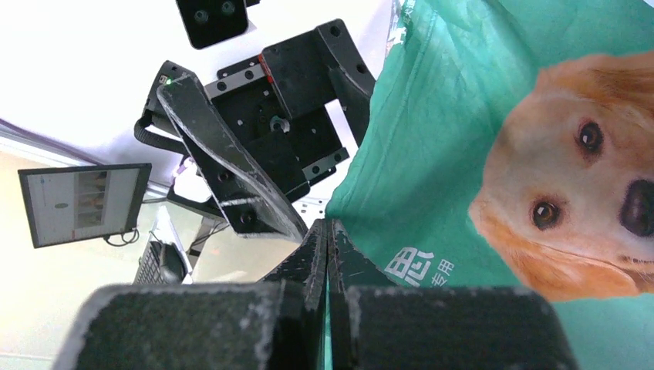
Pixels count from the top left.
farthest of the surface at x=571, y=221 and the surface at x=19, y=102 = surface at x=19, y=102
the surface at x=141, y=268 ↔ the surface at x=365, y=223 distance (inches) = 33.9
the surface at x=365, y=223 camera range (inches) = 5.9
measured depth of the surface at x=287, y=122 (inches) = 9.4
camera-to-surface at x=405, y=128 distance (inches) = 5.9
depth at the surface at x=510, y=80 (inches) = 5.5
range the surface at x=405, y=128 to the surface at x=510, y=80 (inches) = 1.9
